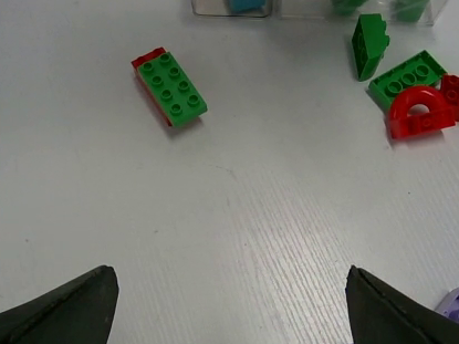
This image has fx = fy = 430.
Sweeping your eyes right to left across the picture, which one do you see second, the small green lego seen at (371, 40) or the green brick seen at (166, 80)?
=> the green brick
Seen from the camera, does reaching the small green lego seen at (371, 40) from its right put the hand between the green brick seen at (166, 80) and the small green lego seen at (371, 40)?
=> no
